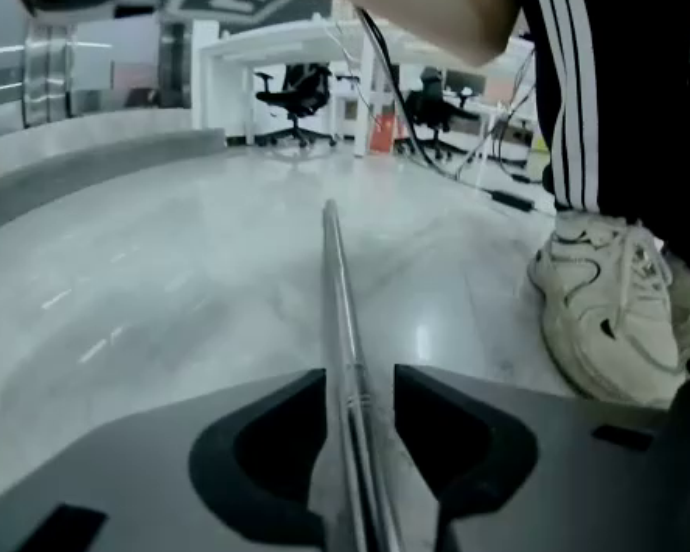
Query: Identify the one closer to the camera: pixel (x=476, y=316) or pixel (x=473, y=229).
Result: pixel (x=476, y=316)
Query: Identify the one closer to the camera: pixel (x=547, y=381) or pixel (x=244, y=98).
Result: pixel (x=547, y=381)
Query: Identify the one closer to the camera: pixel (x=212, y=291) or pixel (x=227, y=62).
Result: pixel (x=212, y=291)
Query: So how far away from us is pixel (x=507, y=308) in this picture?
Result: 20.7 cm
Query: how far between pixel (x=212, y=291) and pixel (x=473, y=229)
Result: 40.1 cm
